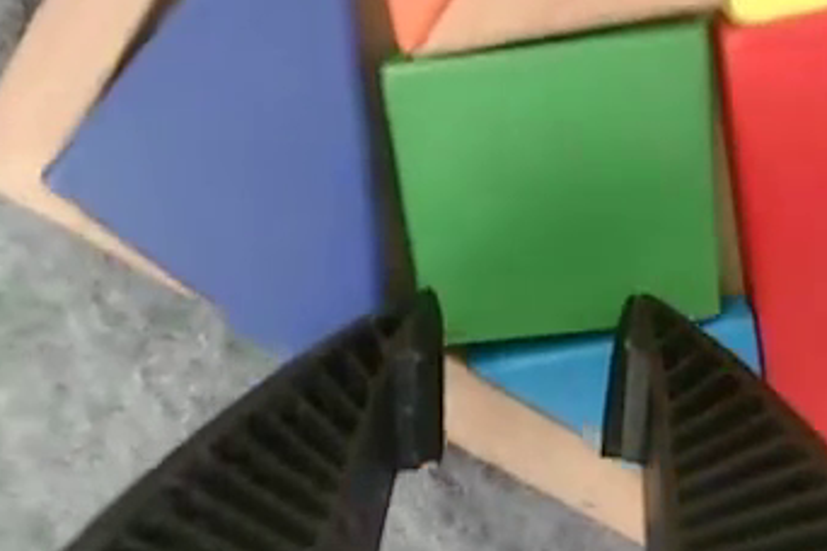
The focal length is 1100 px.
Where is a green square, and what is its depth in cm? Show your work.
Pixel: (557, 160)
Edge pixels: (405, 205), (715, 167)
Size in pixels = √((715 - 405)² + (205 - 167)²) = 312 px
Actual size ≈ 3.6 cm
Distance = focal length × actual size / size in pixels = 1100 × 3.6 / 312 = 12.7 cm
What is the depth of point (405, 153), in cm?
12.4
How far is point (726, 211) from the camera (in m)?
0.13
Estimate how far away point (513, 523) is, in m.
0.15
